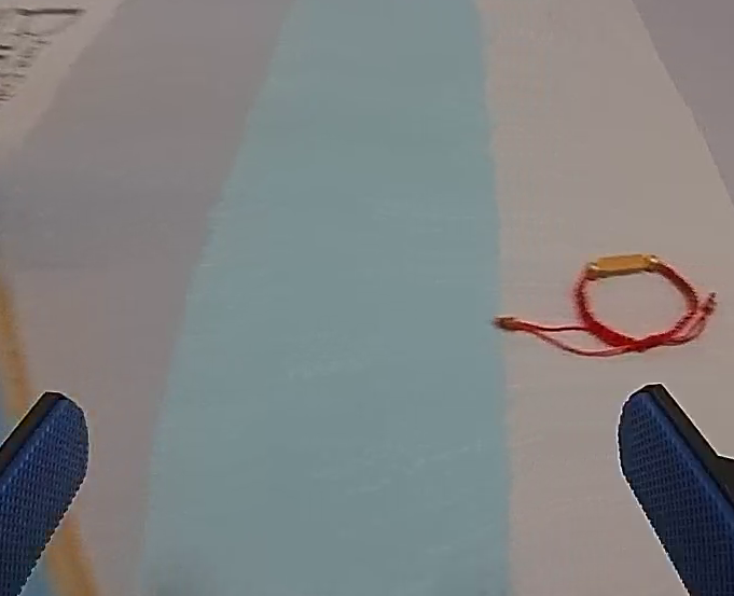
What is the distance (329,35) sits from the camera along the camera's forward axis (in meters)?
0.454

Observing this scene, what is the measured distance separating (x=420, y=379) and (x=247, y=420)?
77 millimetres

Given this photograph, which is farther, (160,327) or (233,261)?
(233,261)

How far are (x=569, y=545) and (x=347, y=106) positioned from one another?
0.938 ft

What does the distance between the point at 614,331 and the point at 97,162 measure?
0.995ft

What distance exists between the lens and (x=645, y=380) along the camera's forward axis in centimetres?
28.6

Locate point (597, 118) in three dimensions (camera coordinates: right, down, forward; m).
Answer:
(0.151, -0.114, 0.402)

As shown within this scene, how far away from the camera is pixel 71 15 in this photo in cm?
48.0

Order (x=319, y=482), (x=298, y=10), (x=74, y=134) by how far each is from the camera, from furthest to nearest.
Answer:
1. (x=298, y=10)
2. (x=74, y=134)
3. (x=319, y=482)

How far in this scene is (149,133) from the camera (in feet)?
1.260

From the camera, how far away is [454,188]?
14.12 inches

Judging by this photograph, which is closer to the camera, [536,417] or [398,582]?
[398,582]

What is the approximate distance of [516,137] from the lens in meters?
0.388

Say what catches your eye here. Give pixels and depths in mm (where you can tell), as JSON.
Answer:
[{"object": "red cord bracelet", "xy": [626, 305]}, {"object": "striped bed", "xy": [335, 73], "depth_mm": 424}]

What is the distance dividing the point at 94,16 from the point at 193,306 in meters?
0.319

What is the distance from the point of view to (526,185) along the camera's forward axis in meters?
0.361

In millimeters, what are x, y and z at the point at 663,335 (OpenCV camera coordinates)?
(142, 21, 296)

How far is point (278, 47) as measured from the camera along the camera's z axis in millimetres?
443
